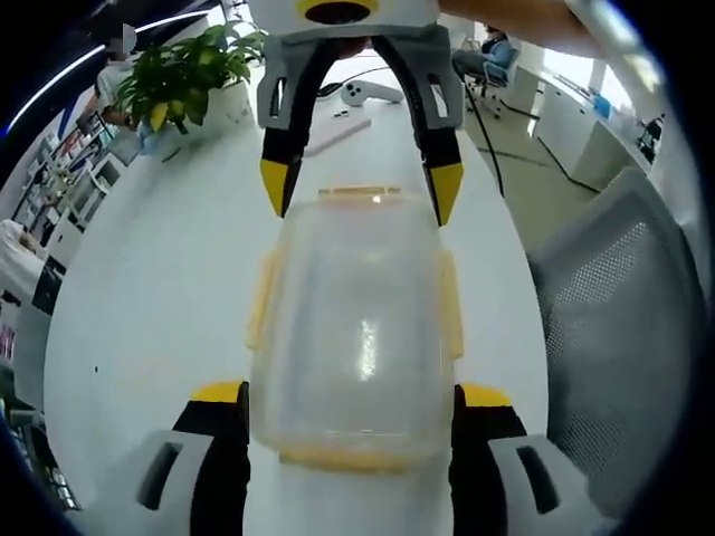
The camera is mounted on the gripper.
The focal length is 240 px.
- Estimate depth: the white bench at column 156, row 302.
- The distance from the camera to the white bench at column 156, row 302 is 22.3 centimetres.
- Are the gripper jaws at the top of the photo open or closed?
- They are open, with a gap between their tips.
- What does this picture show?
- A wide-angle view of a white table in a busy room, with gripper jaws around a clear plastic container and a leafy plant further back.
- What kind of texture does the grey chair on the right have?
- A mesh with tiny holes
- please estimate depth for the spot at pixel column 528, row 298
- The picture puts the spot at pixel column 528, row 298 at a depth of 18.6 centimetres.
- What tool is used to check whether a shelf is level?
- A spirit level
